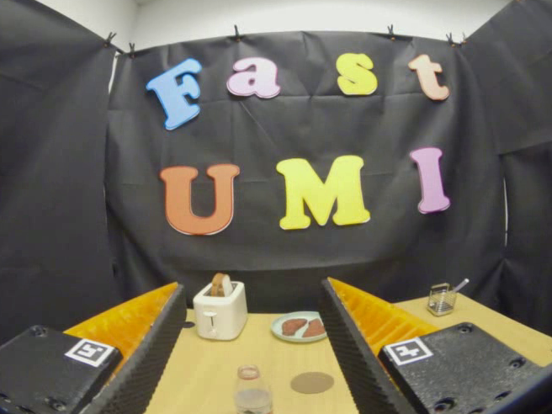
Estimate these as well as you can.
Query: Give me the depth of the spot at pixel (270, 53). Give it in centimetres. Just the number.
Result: 106.0
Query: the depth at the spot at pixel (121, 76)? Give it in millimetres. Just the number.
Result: 1009
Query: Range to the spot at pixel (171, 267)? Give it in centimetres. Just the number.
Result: 100.7
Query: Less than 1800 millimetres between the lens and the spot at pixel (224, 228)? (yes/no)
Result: Yes
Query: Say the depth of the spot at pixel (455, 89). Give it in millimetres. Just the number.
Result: 976
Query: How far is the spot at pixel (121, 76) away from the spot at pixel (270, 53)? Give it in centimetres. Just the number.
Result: 74.4
